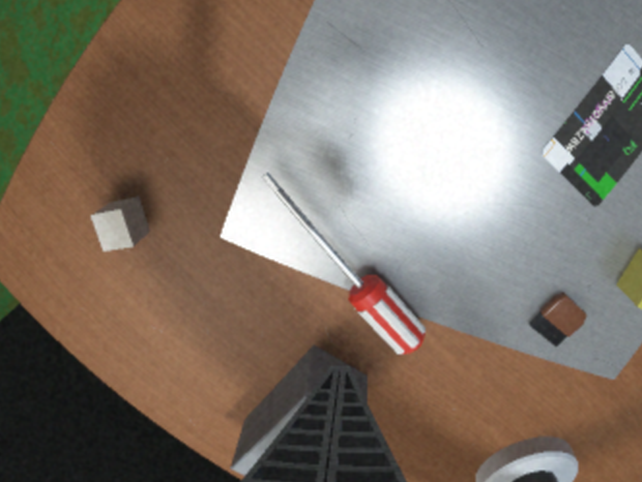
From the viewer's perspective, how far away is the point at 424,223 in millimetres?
243

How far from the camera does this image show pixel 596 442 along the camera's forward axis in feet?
1.025

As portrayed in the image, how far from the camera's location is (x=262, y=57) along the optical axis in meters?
0.215

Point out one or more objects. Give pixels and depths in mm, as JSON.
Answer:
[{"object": "cube", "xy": [120, 223], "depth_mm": 237}, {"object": "plug", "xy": [557, 318], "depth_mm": 252}, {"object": "card", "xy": [610, 126], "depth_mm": 208}, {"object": "screwdriver", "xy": [366, 291], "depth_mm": 240}]

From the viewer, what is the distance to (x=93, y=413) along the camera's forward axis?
566 millimetres

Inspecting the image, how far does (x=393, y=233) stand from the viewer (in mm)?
247

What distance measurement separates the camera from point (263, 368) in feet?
0.975

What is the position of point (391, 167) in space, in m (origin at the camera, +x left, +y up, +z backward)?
(-0.038, 0.039, -0.232)

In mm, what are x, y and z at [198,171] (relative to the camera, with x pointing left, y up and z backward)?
(71, 39, -244)

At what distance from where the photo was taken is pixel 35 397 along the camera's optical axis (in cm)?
50.6

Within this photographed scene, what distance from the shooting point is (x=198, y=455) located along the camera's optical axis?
0.655 meters
